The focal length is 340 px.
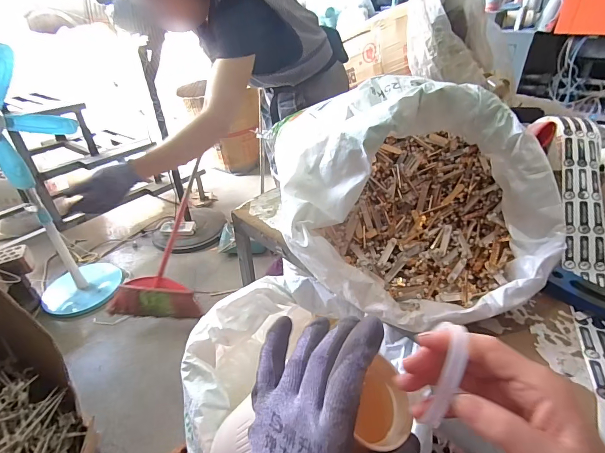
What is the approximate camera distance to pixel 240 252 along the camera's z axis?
82.7cm

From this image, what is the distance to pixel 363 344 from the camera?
0.205 m

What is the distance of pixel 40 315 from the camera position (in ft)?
5.035

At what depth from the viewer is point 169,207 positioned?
2.241 m

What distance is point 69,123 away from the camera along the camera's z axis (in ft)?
4.216

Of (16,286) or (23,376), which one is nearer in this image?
(23,376)

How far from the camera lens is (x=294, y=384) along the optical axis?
234 millimetres

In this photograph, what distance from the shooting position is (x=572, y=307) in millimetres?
492

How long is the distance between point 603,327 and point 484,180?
0.887 feet

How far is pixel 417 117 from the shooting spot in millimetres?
485

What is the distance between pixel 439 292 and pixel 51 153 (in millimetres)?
2644

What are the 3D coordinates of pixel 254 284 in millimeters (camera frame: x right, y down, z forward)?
(-89, 108, 620)

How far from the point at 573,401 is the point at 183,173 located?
6.579 ft

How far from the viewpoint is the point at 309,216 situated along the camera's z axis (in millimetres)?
464

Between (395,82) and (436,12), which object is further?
(436,12)

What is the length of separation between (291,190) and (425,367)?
32.5cm

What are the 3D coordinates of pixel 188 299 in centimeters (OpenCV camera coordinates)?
(-45.2, 29.0, 133.2)

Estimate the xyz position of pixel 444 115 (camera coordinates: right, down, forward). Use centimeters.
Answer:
(20.5, -16.0, 48.2)

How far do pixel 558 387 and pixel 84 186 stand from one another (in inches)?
33.33

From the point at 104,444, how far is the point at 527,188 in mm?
1277

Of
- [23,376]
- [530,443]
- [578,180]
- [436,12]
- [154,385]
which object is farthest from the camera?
[436,12]

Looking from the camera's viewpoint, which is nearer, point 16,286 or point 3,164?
point 3,164

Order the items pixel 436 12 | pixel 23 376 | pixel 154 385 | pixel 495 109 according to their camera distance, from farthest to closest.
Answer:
pixel 436 12
pixel 154 385
pixel 23 376
pixel 495 109
